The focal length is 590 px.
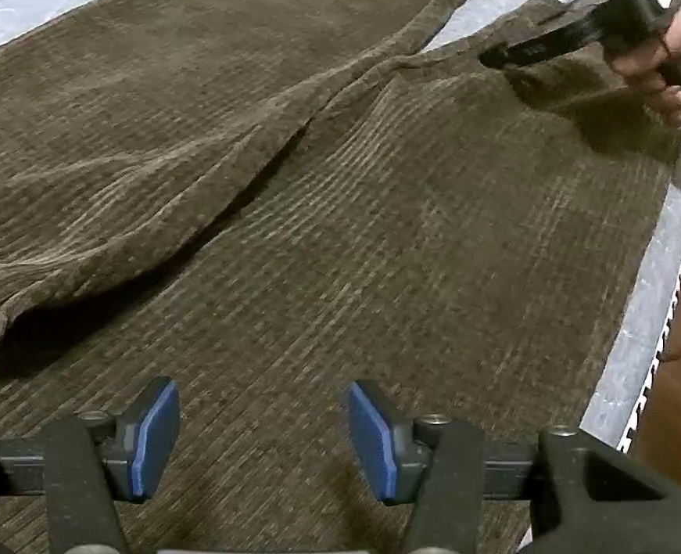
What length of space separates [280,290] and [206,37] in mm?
245

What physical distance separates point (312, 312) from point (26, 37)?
1.009 ft

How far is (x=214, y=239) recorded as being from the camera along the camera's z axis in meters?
0.277

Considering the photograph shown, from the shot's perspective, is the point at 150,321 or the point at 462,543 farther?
the point at 150,321

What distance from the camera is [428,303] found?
11.33 inches

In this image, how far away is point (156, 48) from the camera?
38.9cm

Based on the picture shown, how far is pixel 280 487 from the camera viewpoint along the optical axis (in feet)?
0.712

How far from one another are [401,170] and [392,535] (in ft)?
0.677

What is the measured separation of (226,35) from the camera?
1.366 feet

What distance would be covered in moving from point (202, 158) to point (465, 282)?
0.506 ft

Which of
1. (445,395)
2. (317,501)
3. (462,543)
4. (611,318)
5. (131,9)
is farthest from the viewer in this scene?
(131,9)

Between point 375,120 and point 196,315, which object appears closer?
point 196,315

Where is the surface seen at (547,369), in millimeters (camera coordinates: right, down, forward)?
(106, 47, 280)

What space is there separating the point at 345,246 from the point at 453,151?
12.0cm

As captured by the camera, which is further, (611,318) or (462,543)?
(611,318)

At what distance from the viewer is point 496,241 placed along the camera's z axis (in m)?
0.326

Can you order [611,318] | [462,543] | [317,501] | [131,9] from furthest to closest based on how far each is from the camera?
[131,9], [611,318], [317,501], [462,543]

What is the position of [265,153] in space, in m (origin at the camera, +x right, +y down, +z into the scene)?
(-0.041, -0.068, 0.315)

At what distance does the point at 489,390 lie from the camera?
26.6 cm

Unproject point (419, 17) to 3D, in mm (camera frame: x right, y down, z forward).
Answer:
(78, -237, 497)

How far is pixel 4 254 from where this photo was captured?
0.243 metres

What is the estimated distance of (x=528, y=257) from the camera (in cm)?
32.4

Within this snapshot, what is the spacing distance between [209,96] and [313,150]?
0.290 feet
